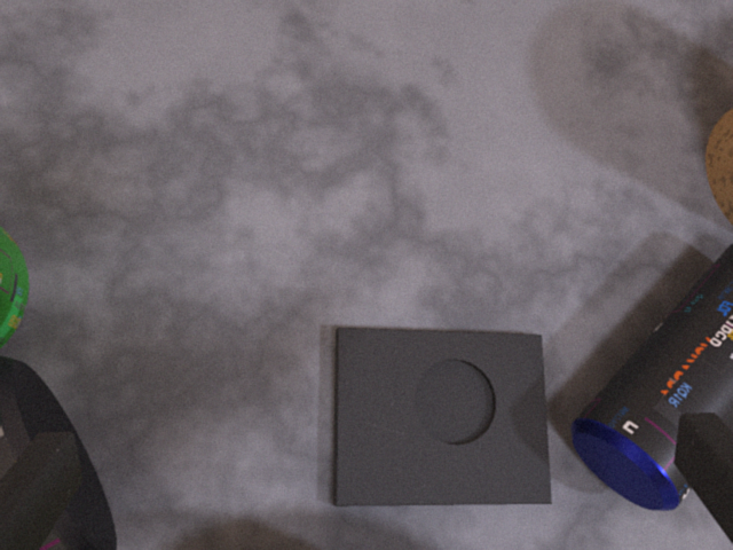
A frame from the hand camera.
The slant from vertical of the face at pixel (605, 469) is 0°.
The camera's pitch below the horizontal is 72°.
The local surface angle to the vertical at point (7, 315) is 0°.
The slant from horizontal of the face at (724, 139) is 89°.
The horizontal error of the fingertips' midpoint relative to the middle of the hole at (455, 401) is 8 cm.
